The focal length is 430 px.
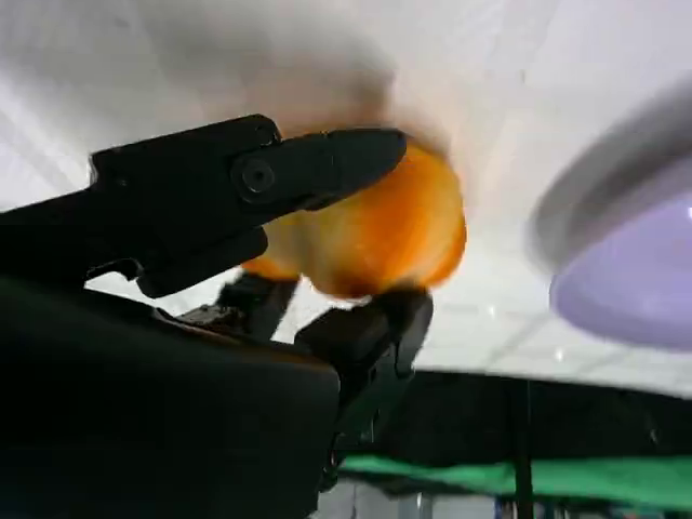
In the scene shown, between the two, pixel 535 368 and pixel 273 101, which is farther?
pixel 535 368

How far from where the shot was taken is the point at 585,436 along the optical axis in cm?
69.1

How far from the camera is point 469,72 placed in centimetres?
11.6

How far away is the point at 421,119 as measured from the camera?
0.438 feet

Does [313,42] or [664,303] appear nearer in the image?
[313,42]

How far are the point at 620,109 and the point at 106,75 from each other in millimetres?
155

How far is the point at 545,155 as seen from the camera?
14.1 centimetres

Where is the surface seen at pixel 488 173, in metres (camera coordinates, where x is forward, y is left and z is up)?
(0.153, -0.051, 0.033)

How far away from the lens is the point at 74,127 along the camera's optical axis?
0.510ft

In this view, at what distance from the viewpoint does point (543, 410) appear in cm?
71.3

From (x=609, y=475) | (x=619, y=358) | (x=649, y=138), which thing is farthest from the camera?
(x=609, y=475)

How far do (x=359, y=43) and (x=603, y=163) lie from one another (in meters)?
0.092

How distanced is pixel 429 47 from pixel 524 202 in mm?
80

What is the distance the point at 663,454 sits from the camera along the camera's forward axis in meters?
0.677

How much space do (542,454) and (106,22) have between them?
0.784 meters

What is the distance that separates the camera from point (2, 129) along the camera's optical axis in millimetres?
160

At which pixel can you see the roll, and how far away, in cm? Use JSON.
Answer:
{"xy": [378, 233], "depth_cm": 12.0}

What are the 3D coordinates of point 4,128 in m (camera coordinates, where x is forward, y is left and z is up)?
(0.160, 0.130, 0.052)
